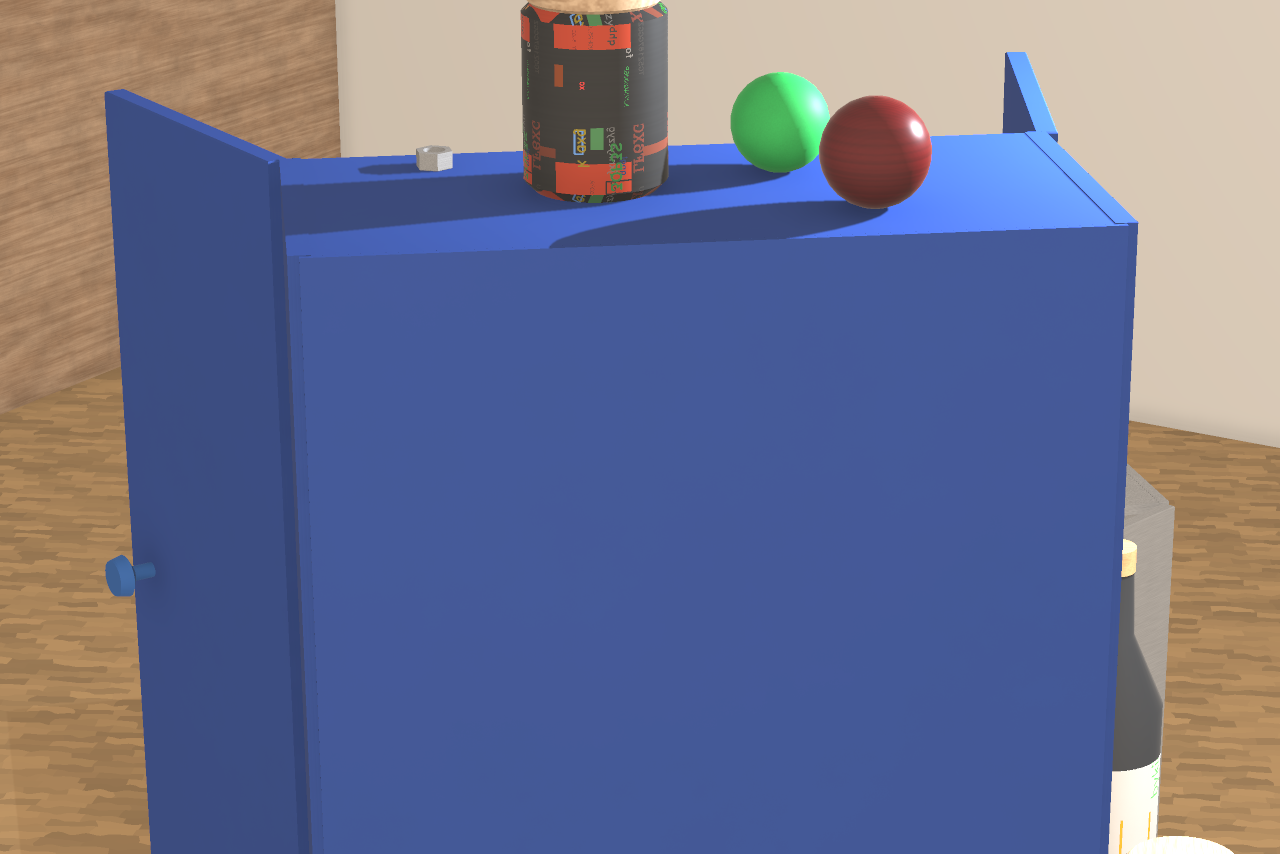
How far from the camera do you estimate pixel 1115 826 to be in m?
2.210

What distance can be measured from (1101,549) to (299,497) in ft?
1.458

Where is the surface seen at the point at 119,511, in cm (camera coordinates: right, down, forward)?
(-86.9, 14.1, 535.1)

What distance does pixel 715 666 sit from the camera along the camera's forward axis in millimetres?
1774

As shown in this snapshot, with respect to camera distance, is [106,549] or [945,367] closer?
[945,367]

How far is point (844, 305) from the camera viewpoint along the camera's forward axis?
67.48 inches

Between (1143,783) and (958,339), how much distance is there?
1.928ft

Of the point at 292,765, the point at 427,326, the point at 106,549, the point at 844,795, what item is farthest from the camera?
the point at 106,549

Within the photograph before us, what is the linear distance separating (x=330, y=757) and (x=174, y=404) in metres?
0.355

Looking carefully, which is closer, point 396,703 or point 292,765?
point 396,703

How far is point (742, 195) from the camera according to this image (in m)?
1.782

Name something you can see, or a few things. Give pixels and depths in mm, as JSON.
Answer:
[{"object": "nut", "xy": [434, 158], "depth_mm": 1832}]

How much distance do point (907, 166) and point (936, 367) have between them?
110 millimetres

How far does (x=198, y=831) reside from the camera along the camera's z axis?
2.129 meters

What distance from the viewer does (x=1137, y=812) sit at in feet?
7.257

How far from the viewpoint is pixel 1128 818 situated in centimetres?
221.0

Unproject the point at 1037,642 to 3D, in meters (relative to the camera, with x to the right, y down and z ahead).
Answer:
(0.222, 0.121, 1.794)

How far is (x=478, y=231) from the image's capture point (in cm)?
171.5
